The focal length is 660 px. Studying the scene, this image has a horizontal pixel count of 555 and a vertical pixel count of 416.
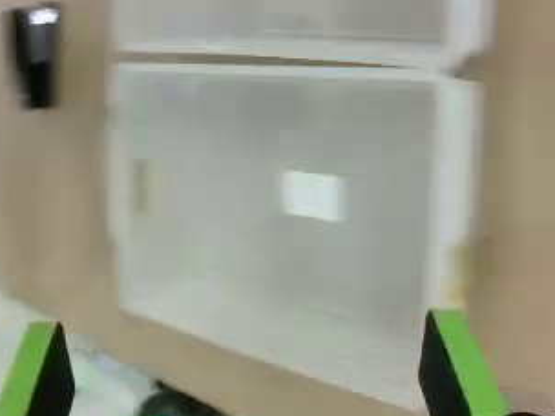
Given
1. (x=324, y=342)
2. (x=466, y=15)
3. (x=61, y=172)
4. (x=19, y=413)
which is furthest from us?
(x=61, y=172)

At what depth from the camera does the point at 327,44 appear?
0.469m

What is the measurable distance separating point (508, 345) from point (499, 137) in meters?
0.143

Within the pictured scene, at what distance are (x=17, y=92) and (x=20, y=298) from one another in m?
0.305

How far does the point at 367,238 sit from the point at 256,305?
12.3cm

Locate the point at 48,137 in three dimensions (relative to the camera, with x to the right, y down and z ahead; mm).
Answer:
(-261, -77, 721)

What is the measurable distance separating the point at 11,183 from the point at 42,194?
7.4 cm

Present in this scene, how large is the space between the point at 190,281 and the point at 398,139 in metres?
0.248

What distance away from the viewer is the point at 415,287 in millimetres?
468

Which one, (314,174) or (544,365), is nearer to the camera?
(544,365)

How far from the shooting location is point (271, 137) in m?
0.523

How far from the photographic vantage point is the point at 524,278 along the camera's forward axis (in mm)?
417

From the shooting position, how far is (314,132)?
1.625 ft

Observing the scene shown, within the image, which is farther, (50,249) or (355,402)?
(50,249)

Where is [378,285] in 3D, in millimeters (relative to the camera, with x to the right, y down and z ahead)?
(75, 58, 488)

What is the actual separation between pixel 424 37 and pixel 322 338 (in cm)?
23.2

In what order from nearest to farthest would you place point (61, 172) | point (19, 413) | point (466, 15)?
point (19, 413), point (466, 15), point (61, 172)

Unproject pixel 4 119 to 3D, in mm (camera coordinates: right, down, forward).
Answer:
(-341, -107, 775)

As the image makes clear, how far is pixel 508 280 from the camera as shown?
42.5 centimetres

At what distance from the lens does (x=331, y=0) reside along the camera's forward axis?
0.460 metres

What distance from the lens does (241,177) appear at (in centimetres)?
54.9

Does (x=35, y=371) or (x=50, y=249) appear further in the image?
(x=50, y=249)

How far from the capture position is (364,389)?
0.432 m
